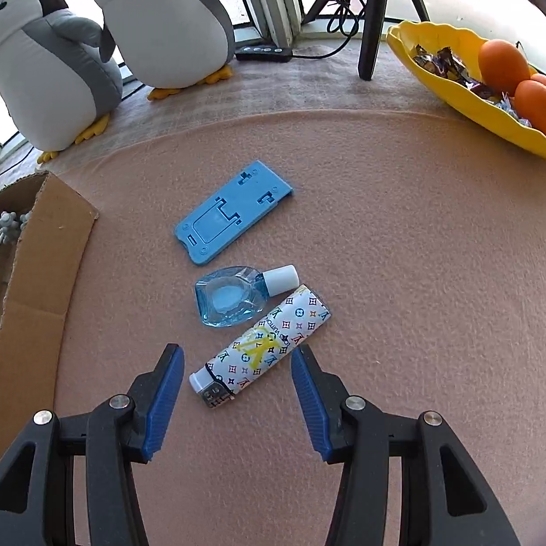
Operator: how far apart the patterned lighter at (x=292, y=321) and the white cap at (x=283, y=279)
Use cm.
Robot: 2.2
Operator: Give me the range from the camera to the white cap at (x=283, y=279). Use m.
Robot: 0.141
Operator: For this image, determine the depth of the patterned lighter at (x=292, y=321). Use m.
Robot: 0.134
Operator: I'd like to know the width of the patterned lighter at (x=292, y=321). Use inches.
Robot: 0.9
